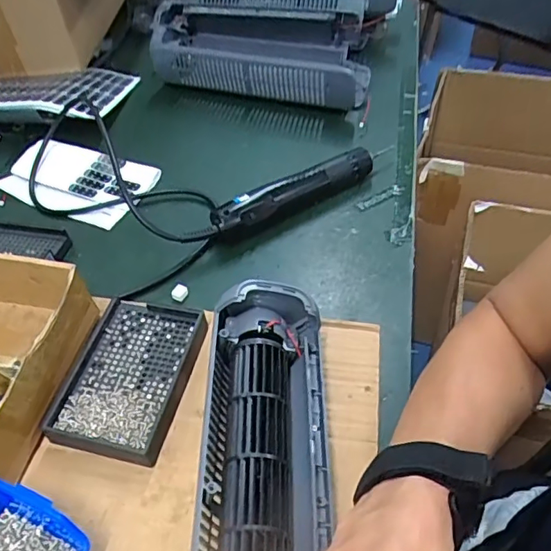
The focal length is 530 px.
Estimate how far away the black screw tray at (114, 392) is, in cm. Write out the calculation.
Endpoints: (153, 305), (94, 453)
Physical size: about 13.3 cm
Apparent size = sqrt((153 - 94)^2 + (453 - 305)^2) = 159 px
Distance from the camera = focal length * physical size / apparent size = 530 * 13.3 / 159 = 44.3 cm
